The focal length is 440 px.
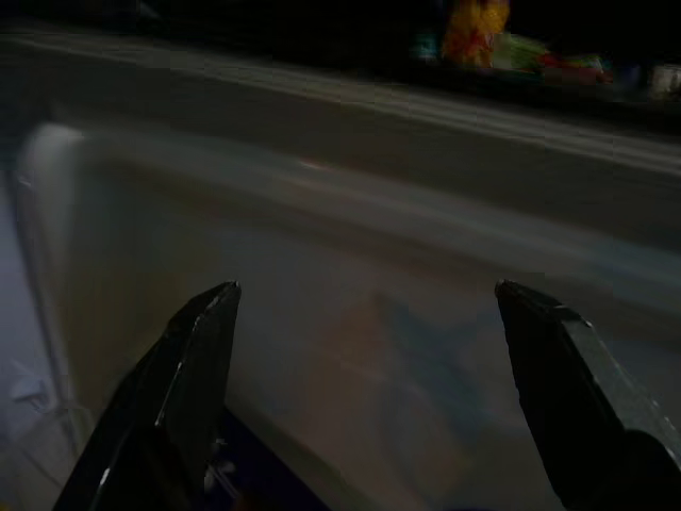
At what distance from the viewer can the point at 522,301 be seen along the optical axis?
0.10m

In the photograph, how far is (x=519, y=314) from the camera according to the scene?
0.10 meters

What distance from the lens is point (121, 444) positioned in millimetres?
63

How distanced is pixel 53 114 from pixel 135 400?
23.7cm

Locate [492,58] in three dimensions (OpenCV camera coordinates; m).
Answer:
(0.232, -0.304, 0.666)

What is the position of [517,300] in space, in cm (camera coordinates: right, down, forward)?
(4.1, 1.1, 10.1)

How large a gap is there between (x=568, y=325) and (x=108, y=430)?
0.08 meters

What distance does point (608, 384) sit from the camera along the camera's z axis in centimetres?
7.0

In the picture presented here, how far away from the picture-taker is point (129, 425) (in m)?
0.07

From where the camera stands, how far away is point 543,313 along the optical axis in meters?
0.09

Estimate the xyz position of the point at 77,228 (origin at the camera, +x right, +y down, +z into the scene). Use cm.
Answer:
(-16.5, -1.5, 26.6)

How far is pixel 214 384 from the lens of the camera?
9.0 cm

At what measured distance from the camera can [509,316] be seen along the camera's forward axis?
106mm

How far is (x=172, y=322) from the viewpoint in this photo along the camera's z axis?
0.08 meters
